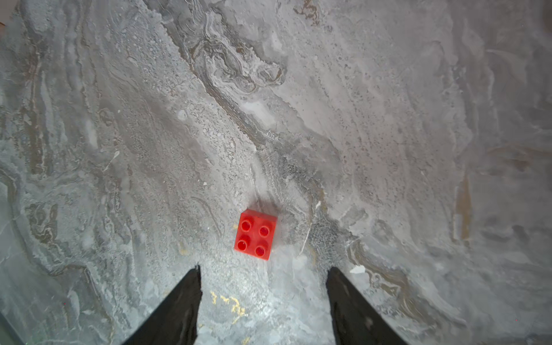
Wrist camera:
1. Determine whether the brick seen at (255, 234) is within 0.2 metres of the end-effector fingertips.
Yes.
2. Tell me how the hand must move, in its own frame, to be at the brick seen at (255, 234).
0.009 metres left, 0.031 metres down, 0.062 metres forward.
